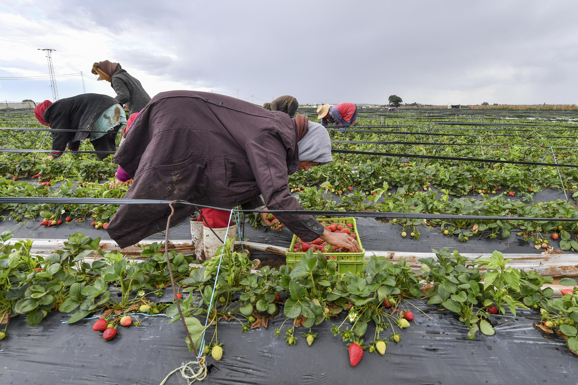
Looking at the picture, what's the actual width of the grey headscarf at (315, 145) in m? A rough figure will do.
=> About 0.2 m
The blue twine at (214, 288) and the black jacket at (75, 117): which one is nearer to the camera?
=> The blue twine
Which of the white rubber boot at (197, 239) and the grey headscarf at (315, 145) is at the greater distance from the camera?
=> The white rubber boot
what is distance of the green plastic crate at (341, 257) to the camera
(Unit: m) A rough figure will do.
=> About 1.6 m
